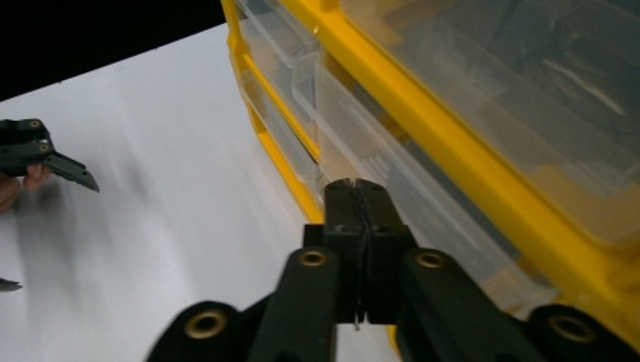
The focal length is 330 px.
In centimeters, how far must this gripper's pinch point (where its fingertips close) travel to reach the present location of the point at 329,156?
8.9

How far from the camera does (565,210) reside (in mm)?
81

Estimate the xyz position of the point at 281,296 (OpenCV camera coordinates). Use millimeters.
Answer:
(-7, 22, 61)

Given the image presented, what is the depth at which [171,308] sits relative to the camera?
28.1 centimetres

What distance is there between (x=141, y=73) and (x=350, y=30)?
1.356 ft

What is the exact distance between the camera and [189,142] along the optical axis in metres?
0.38

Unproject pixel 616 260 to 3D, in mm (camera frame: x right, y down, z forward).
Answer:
(69, 18, 75)

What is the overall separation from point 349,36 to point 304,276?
3.66 inches

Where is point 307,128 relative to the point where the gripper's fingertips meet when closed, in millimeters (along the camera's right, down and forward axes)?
(-17, -41, 108)

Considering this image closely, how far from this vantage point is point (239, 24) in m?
0.25

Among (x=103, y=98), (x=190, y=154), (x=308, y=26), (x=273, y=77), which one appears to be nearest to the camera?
(x=308, y=26)

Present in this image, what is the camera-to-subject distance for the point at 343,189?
120 mm

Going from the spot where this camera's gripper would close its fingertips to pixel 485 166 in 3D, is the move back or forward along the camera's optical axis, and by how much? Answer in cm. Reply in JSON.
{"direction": "back", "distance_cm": 2.1}

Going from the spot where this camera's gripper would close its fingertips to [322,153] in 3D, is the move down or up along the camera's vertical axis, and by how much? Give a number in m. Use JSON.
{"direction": "up", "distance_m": 0.024}

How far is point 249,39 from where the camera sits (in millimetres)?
248

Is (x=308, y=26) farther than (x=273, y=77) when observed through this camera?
No

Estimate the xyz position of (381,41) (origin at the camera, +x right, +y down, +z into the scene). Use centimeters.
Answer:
(2.2, -4.9, 11.5)

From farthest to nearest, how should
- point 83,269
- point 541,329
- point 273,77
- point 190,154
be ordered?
1. point 190,154
2. point 83,269
3. point 273,77
4. point 541,329

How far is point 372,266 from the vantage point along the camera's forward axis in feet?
0.26

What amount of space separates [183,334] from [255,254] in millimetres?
256

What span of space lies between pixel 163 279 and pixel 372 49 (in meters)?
0.27

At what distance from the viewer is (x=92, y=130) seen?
1.276ft

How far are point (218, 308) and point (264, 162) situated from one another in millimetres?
304

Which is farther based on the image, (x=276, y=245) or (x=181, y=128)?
(x=181, y=128)

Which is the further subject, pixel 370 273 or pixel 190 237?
pixel 190 237

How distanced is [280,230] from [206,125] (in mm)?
164

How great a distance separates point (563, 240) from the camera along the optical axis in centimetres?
8.0
